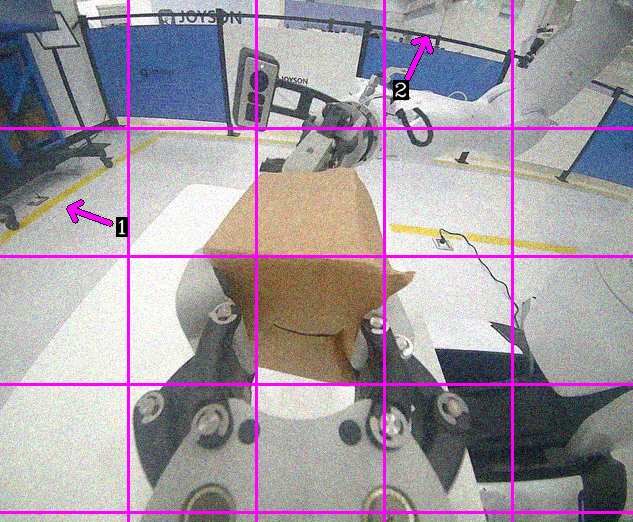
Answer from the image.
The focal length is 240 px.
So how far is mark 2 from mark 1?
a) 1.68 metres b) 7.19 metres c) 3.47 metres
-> c) 3.47 metres
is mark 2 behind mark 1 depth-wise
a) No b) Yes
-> b) Yes
